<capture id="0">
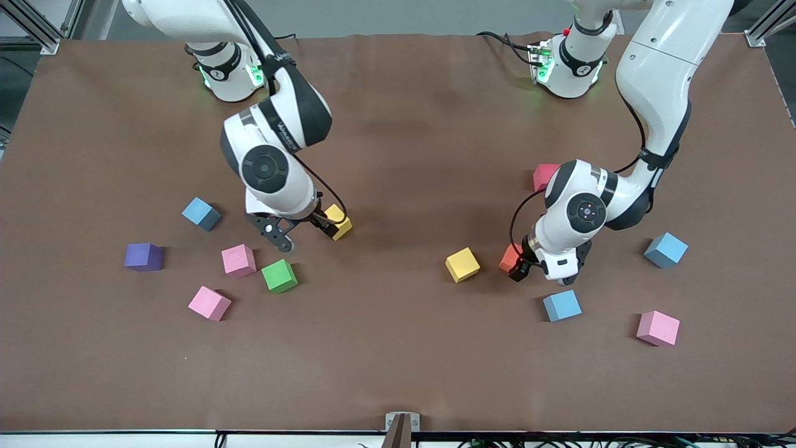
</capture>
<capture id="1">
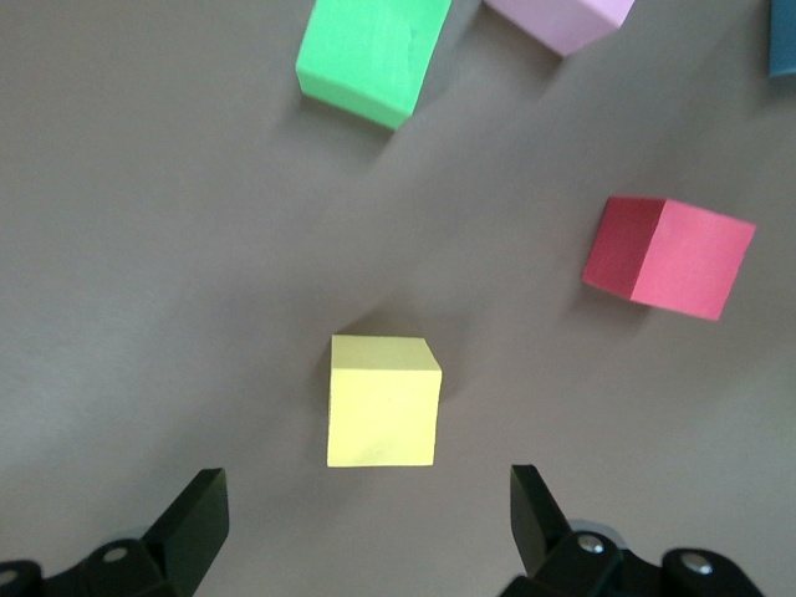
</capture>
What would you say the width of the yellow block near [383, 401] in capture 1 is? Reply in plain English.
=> Close to 61 mm.
